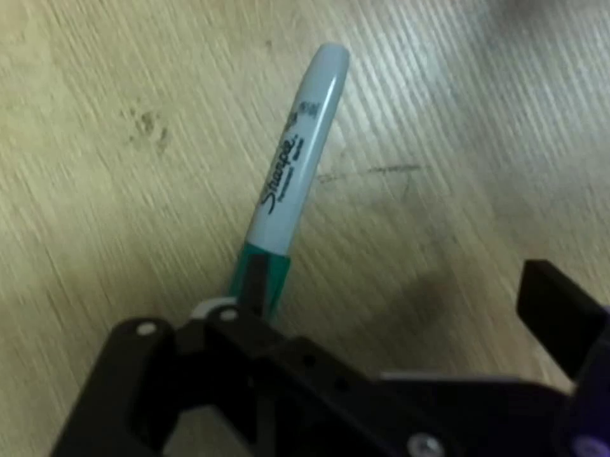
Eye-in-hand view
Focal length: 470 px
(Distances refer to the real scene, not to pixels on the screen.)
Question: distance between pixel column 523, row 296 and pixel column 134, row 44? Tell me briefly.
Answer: approx 18.1 cm

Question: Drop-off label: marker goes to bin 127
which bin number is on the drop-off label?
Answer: The label says bin 127.

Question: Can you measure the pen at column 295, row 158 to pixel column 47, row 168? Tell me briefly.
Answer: 10.8 cm

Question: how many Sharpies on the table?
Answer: There is one Sharpie.

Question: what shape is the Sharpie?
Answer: long, thin cylinder

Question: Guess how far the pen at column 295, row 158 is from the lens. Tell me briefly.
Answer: Roughly 18.9 cm.

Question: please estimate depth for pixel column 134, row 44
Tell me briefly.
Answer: About 19.7 cm.

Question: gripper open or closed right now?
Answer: The gripper is open.

